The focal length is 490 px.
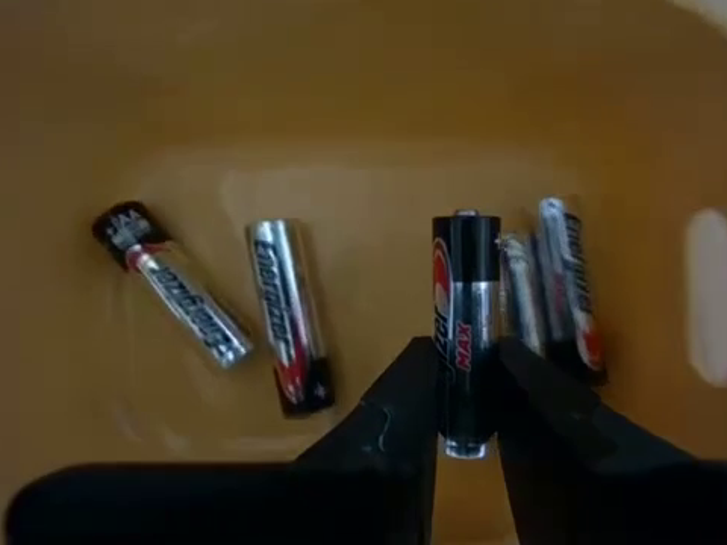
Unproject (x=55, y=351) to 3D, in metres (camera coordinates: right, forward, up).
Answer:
(-0.070, 0.119, -0.018)

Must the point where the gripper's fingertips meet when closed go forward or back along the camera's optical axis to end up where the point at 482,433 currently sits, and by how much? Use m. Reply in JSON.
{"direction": "back", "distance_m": 0.018}

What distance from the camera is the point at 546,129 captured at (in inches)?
4.65

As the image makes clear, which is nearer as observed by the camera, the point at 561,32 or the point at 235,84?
the point at 561,32

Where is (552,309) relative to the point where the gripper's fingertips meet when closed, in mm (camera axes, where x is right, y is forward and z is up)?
(26, 13, 10)

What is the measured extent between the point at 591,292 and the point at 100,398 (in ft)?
0.418

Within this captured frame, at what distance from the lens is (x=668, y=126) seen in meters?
0.095

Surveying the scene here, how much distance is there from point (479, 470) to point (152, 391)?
0.286ft

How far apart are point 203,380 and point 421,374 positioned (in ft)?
0.239

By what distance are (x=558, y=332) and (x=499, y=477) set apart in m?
0.040

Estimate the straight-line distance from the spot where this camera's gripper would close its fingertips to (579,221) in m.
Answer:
0.049

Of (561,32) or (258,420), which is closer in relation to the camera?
(561,32)

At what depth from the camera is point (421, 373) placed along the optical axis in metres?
0.084

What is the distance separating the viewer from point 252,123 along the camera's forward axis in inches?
4.83

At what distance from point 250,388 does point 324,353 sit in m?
0.023

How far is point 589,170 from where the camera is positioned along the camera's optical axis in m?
0.122

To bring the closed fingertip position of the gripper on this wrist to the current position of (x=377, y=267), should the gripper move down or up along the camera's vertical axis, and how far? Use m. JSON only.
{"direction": "up", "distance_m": 0.021}

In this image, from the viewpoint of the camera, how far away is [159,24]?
3.70 inches

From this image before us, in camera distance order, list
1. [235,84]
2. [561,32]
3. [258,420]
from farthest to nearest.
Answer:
1. [258,420]
2. [235,84]
3. [561,32]

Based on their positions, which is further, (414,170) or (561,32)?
(414,170)

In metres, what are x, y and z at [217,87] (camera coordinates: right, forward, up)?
(-0.031, 0.111, 0.041)

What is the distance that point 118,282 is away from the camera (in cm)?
13.3

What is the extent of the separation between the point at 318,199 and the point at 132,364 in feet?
0.214

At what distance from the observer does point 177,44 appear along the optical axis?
0.100m

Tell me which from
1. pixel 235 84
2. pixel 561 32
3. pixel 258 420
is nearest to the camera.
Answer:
pixel 561 32

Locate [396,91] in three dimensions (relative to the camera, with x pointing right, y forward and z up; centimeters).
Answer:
(0.8, 11.0, 4.0)

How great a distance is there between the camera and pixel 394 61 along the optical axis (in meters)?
0.101
